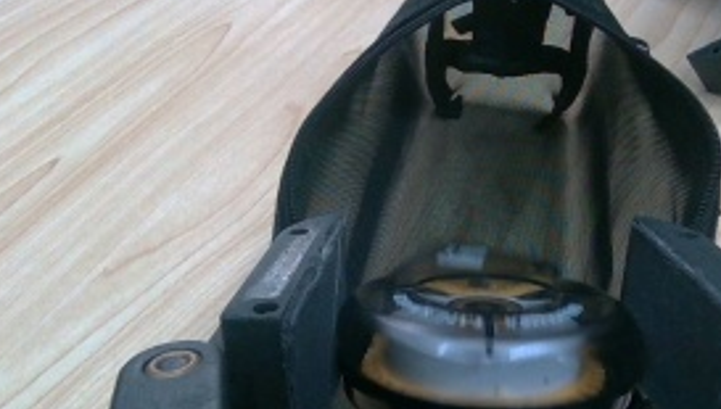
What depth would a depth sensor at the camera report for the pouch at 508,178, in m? 0.211 m.
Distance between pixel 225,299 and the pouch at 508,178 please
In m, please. 0.109 m.
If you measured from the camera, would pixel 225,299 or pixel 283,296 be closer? Pixel 283,296.
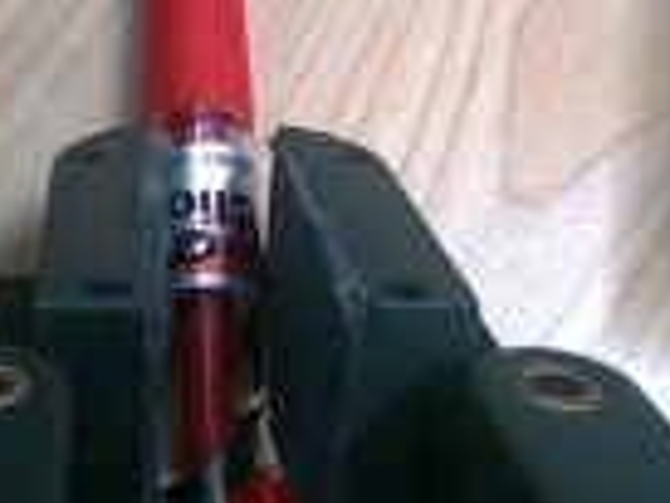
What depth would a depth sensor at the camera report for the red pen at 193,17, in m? 0.099 m.
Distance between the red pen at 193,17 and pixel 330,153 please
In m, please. 0.020 m.
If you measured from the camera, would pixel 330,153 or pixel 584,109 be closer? Pixel 330,153.
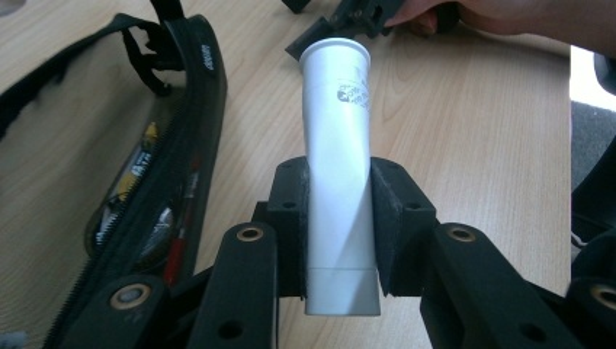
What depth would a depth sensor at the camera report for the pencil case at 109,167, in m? 0.207 m.
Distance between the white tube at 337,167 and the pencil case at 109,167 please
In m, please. 0.178 m.
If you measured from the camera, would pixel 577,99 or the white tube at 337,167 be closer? The white tube at 337,167.
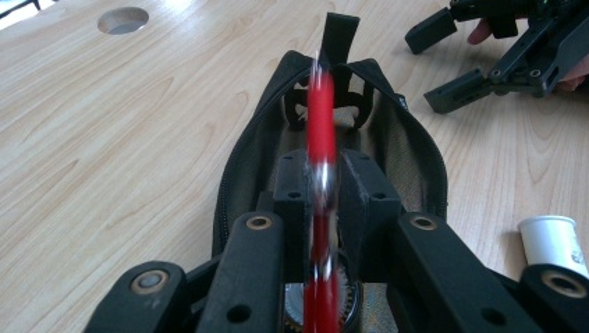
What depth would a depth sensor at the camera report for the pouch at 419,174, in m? 0.125 m.
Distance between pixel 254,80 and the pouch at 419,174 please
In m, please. 0.174 m.
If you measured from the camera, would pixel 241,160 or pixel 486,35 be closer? Pixel 241,160.
